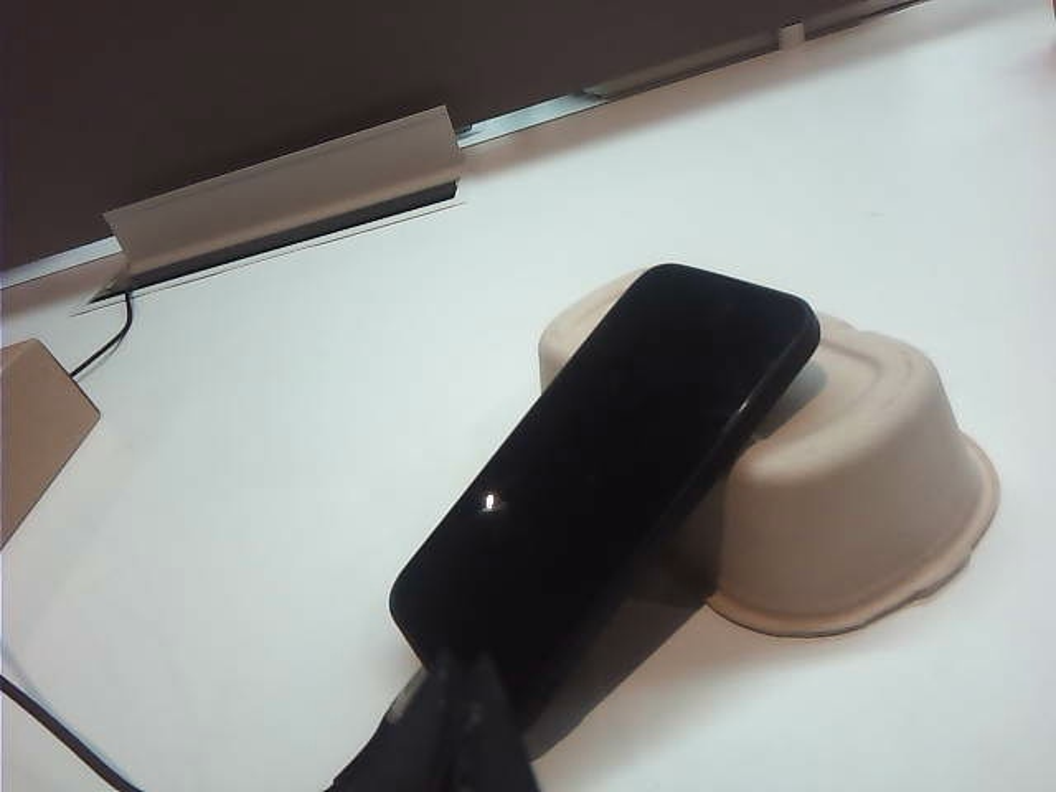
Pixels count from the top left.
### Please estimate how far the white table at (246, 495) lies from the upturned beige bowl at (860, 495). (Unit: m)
Around 0.288 m.

